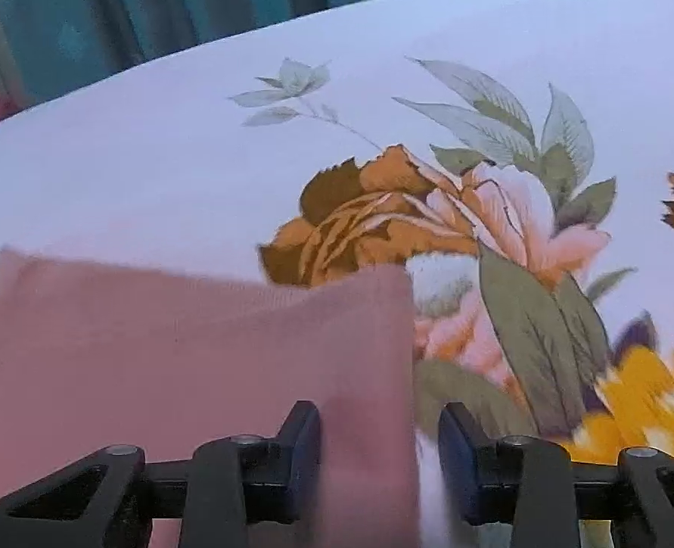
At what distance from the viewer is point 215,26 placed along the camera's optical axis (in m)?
1.086

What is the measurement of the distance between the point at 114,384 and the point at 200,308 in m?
0.041

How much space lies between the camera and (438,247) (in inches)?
8.00

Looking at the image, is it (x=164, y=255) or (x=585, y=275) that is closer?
(x=585, y=275)

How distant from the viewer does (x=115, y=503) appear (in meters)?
0.073

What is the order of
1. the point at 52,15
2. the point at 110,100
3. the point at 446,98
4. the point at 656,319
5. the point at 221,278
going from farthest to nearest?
1. the point at 52,15
2. the point at 110,100
3. the point at 446,98
4. the point at 221,278
5. the point at 656,319

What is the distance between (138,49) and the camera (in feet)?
3.643

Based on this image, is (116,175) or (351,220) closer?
(351,220)

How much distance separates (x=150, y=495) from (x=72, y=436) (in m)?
0.100

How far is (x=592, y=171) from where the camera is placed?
21.2cm

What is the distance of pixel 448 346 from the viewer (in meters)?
0.174

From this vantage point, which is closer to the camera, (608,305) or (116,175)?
(608,305)

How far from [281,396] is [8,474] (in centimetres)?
10.2

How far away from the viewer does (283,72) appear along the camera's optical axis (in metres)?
0.305

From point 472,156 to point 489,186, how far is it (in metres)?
0.021

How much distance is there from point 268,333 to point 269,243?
0.050 m

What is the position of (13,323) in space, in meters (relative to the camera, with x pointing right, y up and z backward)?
(-0.138, -0.020, -0.211)

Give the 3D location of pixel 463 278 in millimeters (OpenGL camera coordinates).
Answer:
(44, -1, -191)

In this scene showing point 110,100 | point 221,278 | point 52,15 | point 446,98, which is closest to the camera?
point 221,278

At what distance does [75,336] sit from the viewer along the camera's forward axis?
200 millimetres

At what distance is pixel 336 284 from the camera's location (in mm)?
189

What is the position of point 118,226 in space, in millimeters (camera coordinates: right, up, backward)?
(-101, 22, -246)

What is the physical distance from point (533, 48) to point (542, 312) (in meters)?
0.182
